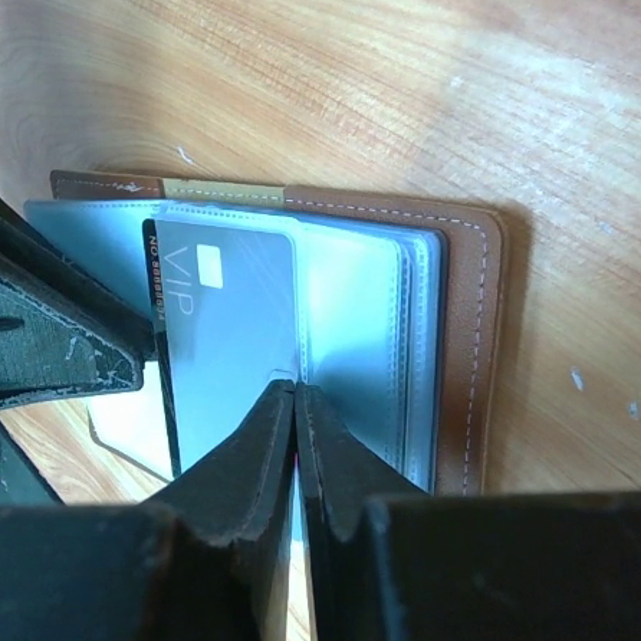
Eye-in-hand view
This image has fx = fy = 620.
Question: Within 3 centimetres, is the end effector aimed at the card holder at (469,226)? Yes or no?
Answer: no

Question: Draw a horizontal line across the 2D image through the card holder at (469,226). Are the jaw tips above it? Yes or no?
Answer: no

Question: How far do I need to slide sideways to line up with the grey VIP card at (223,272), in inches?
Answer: left 0.6

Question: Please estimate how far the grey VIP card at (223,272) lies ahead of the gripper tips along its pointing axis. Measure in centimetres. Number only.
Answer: 2.7

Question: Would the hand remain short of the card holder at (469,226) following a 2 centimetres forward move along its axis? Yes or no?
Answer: no

